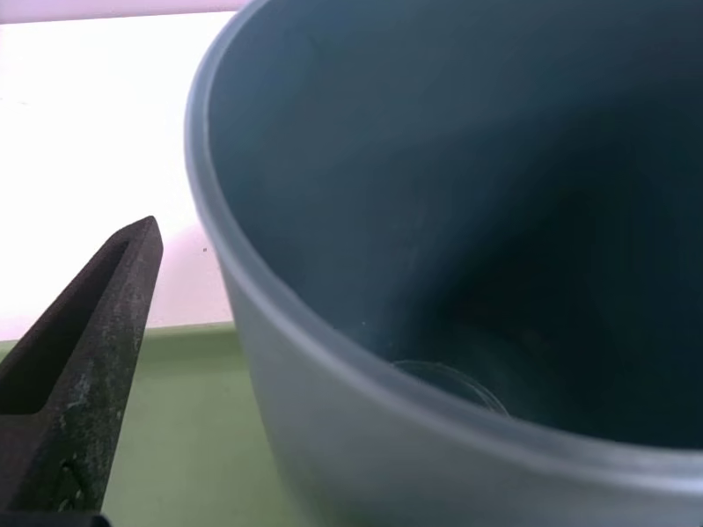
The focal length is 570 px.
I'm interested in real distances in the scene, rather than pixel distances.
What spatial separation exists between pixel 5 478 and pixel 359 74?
6.8 centimetres

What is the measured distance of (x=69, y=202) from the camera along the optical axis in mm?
186

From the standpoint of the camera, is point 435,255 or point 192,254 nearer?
point 435,255

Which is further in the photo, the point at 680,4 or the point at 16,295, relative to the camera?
the point at 16,295

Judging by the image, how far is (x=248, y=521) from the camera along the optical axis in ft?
0.436

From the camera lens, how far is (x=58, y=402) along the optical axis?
74mm

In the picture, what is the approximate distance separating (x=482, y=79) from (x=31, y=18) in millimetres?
242

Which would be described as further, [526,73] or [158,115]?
[158,115]

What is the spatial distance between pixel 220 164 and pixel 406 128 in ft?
0.135

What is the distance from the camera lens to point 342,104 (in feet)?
0.273

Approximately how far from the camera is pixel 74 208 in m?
0.185

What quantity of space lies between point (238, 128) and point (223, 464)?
0.326ft

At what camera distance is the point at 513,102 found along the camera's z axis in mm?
90

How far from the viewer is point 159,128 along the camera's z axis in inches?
8.16

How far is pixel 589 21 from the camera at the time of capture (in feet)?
0.255

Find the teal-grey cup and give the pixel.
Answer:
[526,225]

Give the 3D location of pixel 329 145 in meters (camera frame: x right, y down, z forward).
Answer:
(-0.003, -0.018, 0.087)

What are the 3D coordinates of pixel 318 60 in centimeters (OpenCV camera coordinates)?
(-0.5, -2.7, 7.5)
